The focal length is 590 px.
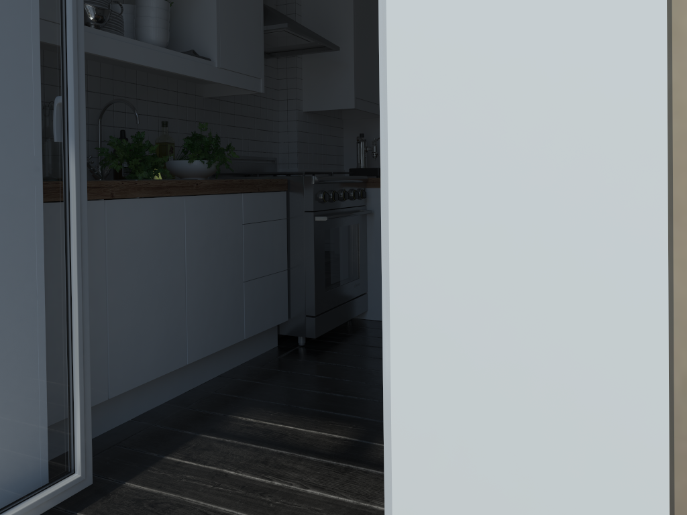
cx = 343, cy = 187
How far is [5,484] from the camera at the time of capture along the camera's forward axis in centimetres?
954

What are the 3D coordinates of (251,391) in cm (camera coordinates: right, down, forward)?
(-38, 85, 245)

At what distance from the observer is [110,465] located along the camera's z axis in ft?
5.97

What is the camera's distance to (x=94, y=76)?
8.45 feet

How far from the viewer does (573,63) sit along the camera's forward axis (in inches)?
15.4

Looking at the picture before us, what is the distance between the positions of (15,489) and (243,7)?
9924 millimetres

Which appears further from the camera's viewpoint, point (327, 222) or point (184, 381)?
point (327, 222)

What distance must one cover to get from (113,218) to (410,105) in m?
1.79

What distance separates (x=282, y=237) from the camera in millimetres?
3026

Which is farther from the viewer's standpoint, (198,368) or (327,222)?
(327,222)

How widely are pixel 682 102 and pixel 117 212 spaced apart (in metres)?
1.98

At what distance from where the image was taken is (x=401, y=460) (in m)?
0.45

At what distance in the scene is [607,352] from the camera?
15.2 inches

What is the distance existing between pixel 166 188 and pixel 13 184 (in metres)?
10.1

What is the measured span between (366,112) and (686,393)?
4.23 meters

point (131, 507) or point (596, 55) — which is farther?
point (131, 507)

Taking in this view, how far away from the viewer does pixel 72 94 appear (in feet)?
5.10

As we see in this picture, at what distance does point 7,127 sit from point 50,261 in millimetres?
2736

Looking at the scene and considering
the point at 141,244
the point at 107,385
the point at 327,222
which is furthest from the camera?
the point at 327,222

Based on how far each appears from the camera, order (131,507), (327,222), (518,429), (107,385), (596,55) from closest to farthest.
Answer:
(596,55) < (518,429) < (131,507) < (107,385) < (327,222)

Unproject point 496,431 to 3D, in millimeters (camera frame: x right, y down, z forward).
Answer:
(108, 173, 418)

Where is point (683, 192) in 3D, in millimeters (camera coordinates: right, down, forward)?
(166, 2, 288)

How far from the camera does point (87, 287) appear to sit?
5.25ft
